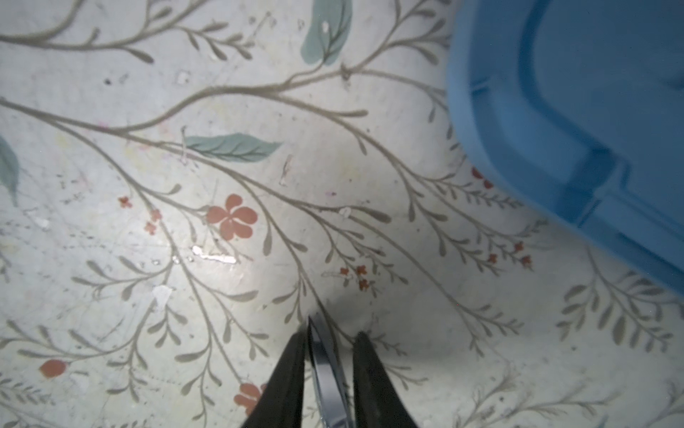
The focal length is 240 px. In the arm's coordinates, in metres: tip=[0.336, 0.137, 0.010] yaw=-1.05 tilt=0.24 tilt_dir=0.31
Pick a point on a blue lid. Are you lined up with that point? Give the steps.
Blue lid: pixel (566, 79)
Where the gripper would land: (326, 345)
Offset right in the picture ≈ 0.070 m
Offset up in the picture ≈ 0.089 m
Picture right, in the arm's axes = (cos(yaw), sin(yaw)) = (cos(-1.05), sin(-1.05)) = (0.498, -0.867)
Picture up, in the arm's axes = (-sin(yaw), cos(yaw)) = (0.867, 0.498)
Move = offset right * picture right + offset up * picture up = 0.070 * (0.498, -0.867) + 0.089 * (0.867, 0.498) = (0.112, -0.016) m
New position = tip + move = (0.336, 0.137) + (0.112, -0.016) = (0.448, 0.121) m
Distance to move = sqrt(0.112^2 + (-0.016)^2) = 0.113 m
Lined up (within 0.02 m)? 0.113 >= 0.02, so no
